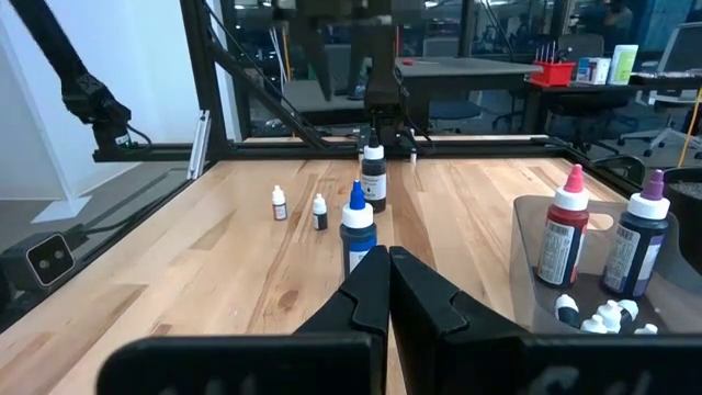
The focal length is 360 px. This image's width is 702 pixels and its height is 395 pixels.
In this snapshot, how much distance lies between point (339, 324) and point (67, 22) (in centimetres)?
350.6

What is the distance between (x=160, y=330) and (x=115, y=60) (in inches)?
134.96

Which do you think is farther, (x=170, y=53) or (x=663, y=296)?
(x=170, y=53)

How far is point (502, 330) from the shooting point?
0.187 feet

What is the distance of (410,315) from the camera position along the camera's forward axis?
7.5 centimetres

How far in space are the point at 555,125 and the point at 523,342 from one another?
365.8cm

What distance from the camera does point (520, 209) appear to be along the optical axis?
362mm

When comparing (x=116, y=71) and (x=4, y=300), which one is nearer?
(x=4, y=300)

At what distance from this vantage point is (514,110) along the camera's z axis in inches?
122.65

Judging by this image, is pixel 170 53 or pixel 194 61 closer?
pixel 194 61

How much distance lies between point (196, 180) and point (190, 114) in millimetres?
3301

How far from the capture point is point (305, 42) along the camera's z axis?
366mm

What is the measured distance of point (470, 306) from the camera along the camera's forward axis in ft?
0.218

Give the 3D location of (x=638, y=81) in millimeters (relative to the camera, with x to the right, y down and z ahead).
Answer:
(1676, -692, 2086)

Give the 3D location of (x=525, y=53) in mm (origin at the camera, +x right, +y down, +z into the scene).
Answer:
(1341, -1145, 2785)

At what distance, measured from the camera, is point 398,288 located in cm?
8.4

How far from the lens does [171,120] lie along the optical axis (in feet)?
11.404
